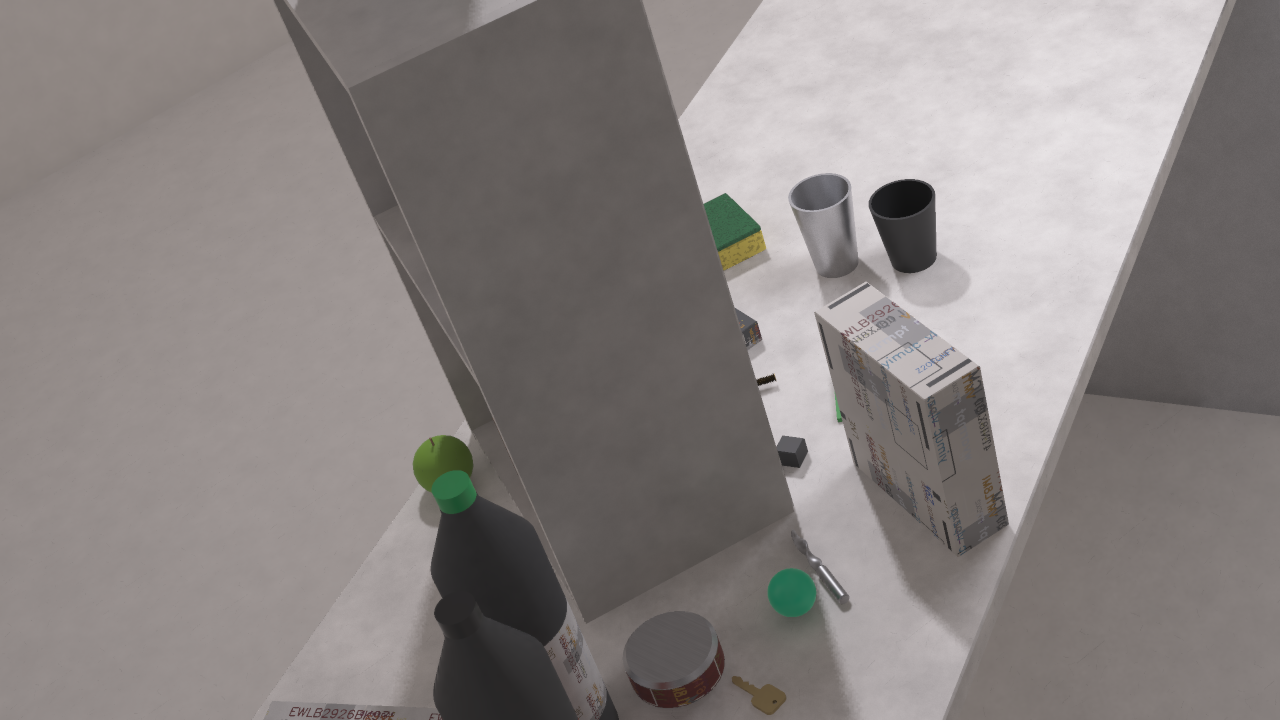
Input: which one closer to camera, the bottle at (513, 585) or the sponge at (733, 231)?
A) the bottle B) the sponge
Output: A)
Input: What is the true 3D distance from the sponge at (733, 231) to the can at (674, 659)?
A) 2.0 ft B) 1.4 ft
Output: A)
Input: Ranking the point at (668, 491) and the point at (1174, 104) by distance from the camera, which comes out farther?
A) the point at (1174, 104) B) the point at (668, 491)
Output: A)
